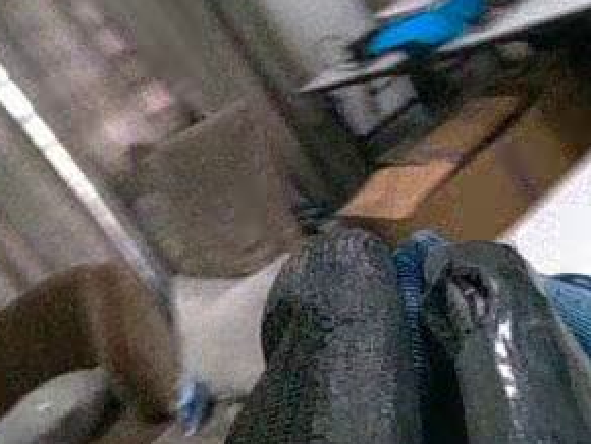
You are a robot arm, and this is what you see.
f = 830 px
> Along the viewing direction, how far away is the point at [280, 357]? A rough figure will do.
The point at [280, 357] sits about 7 cm away.
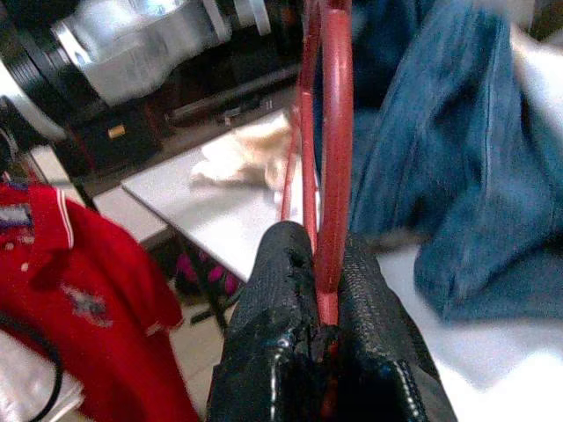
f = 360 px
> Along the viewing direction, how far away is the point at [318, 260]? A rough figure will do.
The point at [318, 260] sits about 6 cm away.
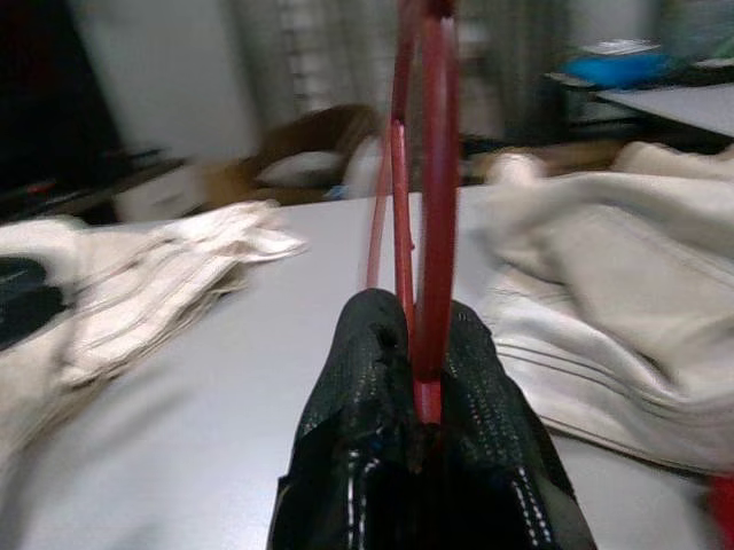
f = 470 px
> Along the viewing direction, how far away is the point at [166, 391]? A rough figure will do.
The point at [166, 391] sits about 32 cm away.
